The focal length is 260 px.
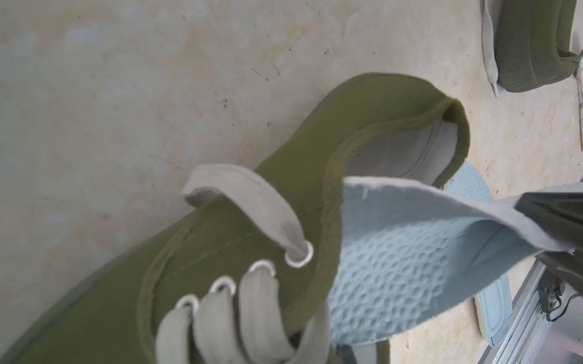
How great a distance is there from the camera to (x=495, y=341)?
0.293 m

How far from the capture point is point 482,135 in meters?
0.255

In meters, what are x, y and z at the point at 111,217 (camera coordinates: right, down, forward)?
(-0.080, 0.015, 0.129)

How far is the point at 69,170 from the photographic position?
122 millimetres

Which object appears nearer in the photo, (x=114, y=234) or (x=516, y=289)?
(x=114, y=234)

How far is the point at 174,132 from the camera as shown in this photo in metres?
0.137

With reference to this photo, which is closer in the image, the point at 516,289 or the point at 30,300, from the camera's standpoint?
the point at 30,300

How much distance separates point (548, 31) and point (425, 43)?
110 mm

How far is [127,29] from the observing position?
128 mm

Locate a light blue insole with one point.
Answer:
(379,273)

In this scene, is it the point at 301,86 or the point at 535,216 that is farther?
the point at 301,86

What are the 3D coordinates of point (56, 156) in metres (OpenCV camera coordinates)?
(-0.094, -0.009, 0.120)

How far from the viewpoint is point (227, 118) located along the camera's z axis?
147mm

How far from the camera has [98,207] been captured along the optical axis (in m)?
0.127

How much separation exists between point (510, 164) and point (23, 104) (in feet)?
1.319

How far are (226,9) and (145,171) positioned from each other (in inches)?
3.38

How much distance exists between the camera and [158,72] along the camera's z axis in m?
0.133

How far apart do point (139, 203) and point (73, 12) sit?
75 mm
